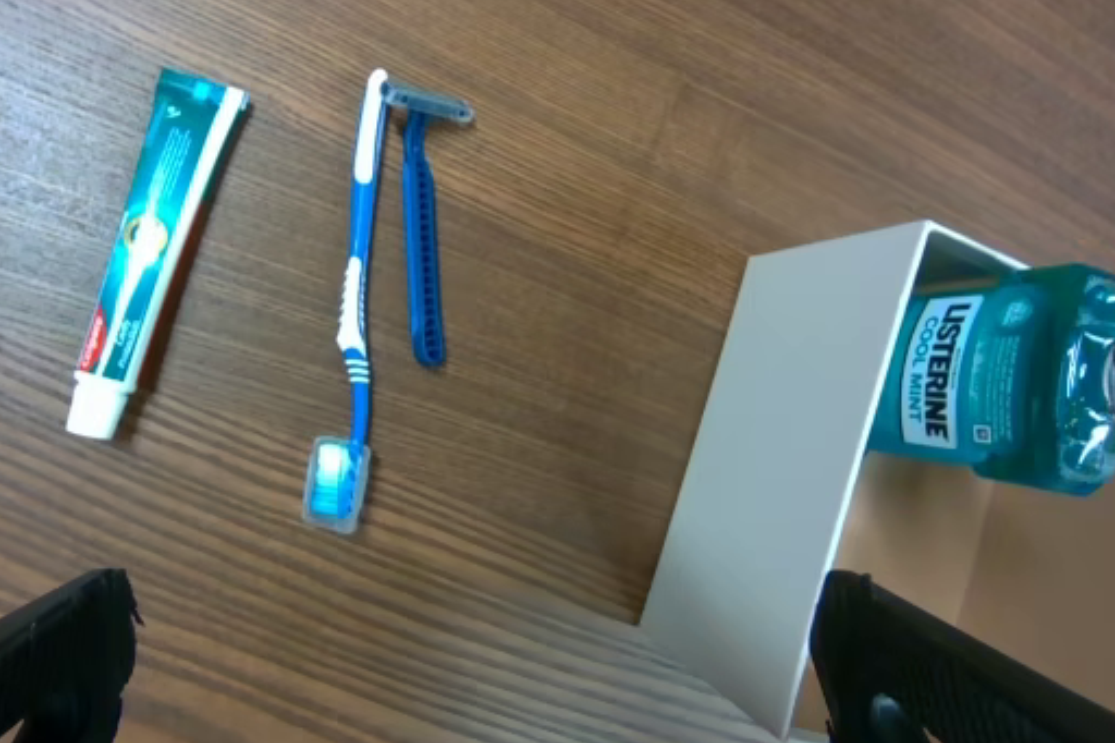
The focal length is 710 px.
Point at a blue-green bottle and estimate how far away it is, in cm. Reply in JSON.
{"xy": [1031, 367], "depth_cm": 22.5}
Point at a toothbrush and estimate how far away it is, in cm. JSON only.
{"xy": [338, 469], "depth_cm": 28.2}
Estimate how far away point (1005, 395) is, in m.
0.23
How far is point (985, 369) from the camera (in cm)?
23.5
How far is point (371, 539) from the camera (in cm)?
29.8
